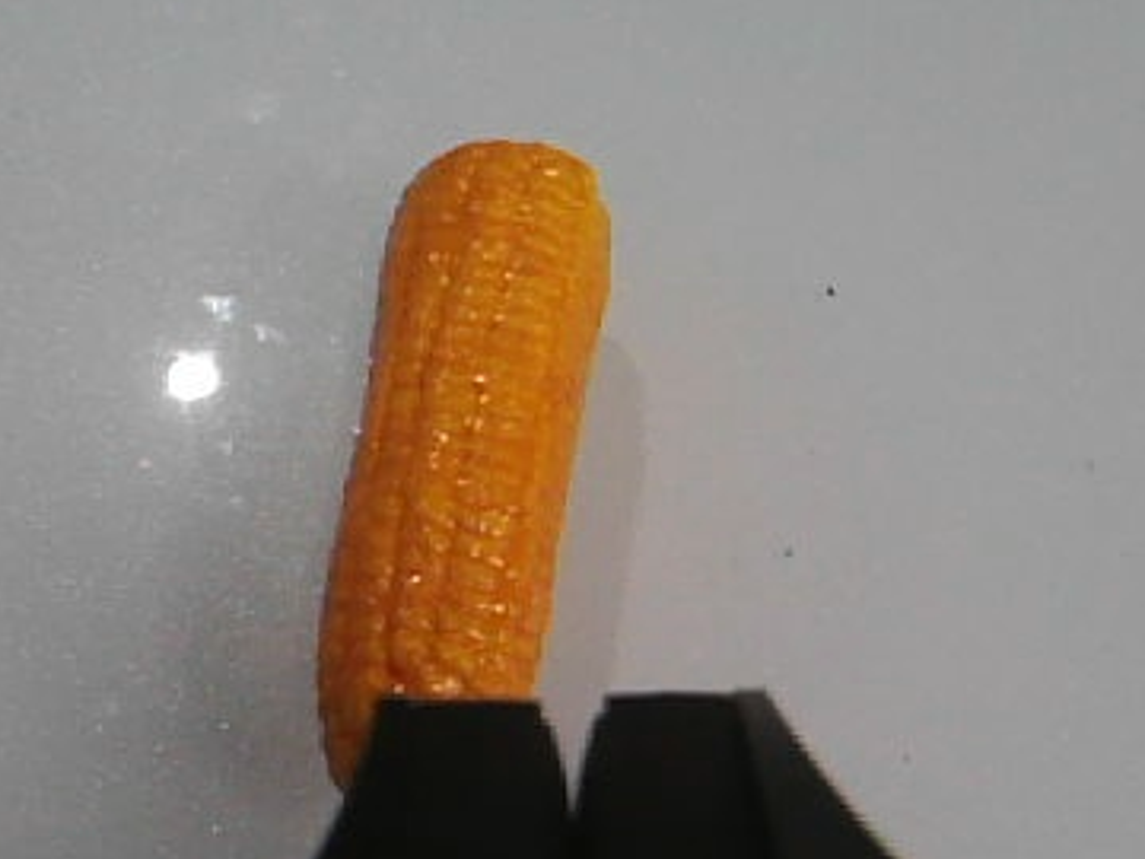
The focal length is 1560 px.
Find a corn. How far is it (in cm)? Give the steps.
Position in the image: (491, 294)
Edge pixels: (354, 449), (563, 486)
Apparent span = sqrt((563 - 354)^2 + (486 - 449)^2) = 212 px
Real span ≈ 3.8 cm
Distance from the camera = focal length * real span / apparent span = 1560 * 3.8 / 212 = 28.0 cm
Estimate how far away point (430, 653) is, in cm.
25.5
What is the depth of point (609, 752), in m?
0.107
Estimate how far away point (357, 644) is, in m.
0.257
